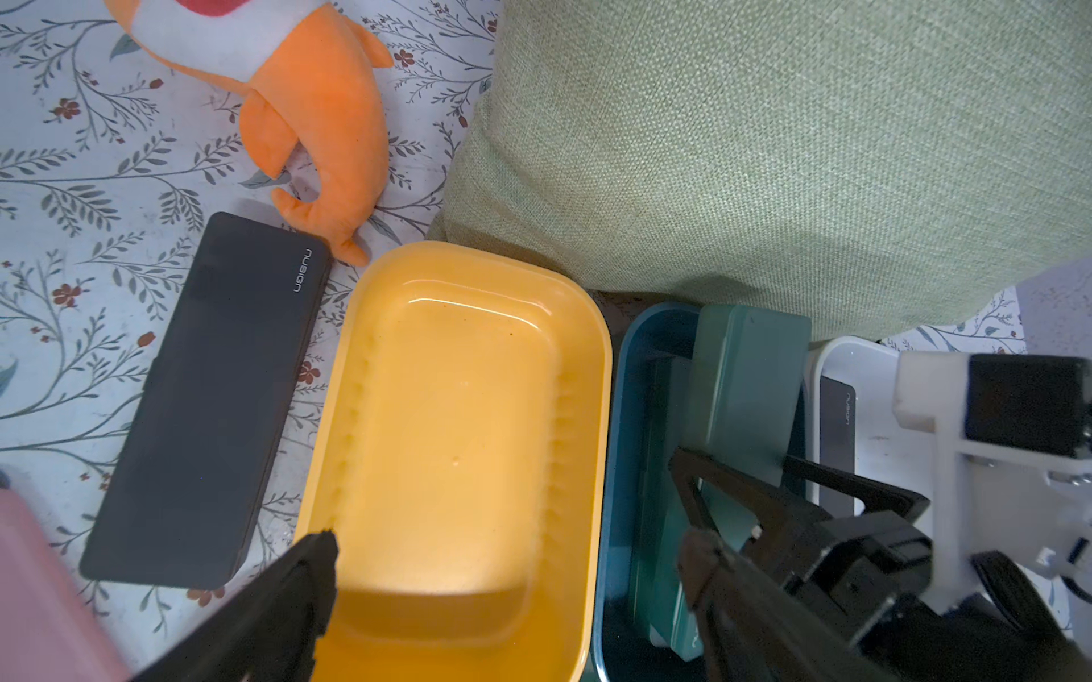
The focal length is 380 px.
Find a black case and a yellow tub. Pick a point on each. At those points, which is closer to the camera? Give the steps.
Black case: pixel (180, 507), depth ≈ 21.1 cm
Yellow tub: pixel (456, 474), depth ≈ 26.6 cm
Depths: 21.1 < 26.6
Answer: black case
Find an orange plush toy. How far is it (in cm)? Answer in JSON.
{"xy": [286, 53], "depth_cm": 21.6}
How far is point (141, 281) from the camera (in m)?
0.24
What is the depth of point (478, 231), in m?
0.27
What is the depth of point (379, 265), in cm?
22.0
